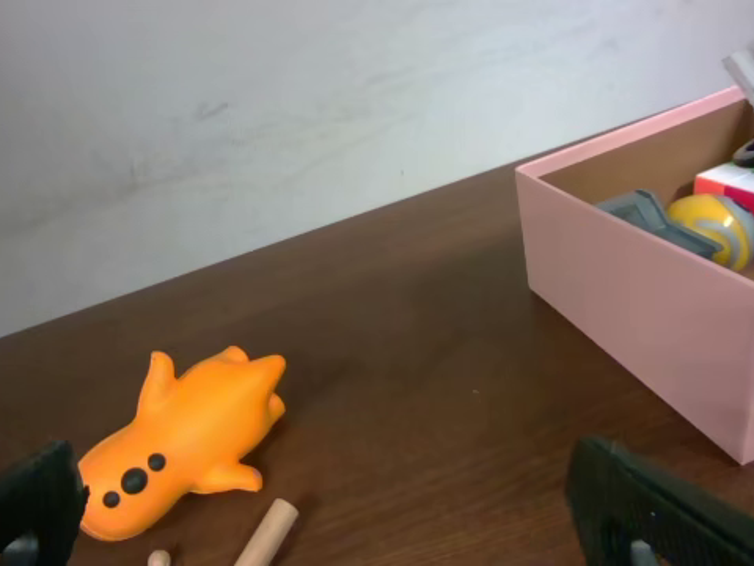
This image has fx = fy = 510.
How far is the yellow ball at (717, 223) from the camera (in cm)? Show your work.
Physical size ≈ 5.5 cm
Opposite edges: (690, 197), (753, 258)
Apparent size = sqrt((753 - 690)^2 + (258 - 197)^2) = 88 px
Depth = focal length * physical size / apparent size = 510 * 5.5 / 88 = 31.9 cm
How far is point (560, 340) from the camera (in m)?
0.35
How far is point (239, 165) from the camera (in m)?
0.59
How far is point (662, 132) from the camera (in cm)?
34.8
